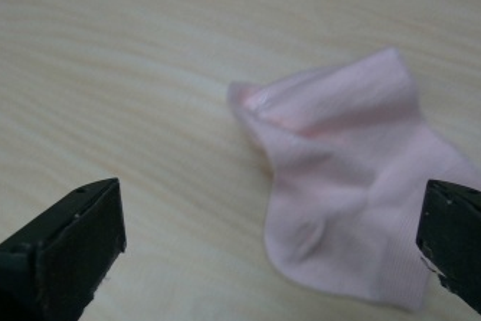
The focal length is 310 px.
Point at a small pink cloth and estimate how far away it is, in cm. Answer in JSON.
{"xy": [356, 151], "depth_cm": 15.7}
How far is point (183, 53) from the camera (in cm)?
19.6
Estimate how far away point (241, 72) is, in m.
0.183
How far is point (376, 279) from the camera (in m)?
0.140
